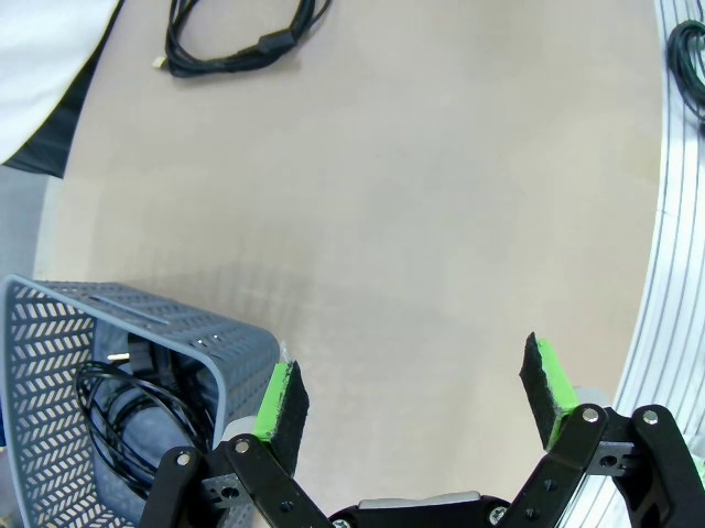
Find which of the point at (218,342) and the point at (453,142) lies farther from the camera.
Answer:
the point at (453,142)
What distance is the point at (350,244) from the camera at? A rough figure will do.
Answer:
13 in
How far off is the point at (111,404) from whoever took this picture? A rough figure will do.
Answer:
14 in
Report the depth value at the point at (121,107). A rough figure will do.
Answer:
14 in
